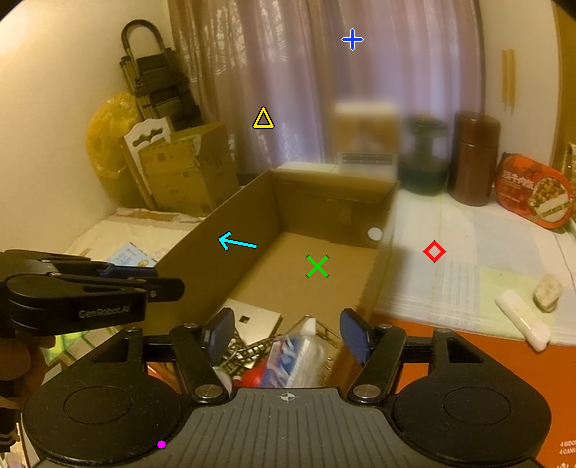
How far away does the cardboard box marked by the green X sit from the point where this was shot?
Approximately 0.413 metres
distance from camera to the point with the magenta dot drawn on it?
Approximately 0.037 metres
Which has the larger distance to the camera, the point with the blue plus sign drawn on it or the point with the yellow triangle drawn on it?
The point with the yellow triangle drawn on it
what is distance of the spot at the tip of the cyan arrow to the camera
Approximately 0.357 metres
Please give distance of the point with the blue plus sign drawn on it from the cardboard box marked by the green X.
Approximately 1.268 metres
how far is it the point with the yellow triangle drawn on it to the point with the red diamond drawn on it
Approximately 1.464 metres
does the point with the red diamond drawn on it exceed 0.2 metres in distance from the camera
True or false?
True
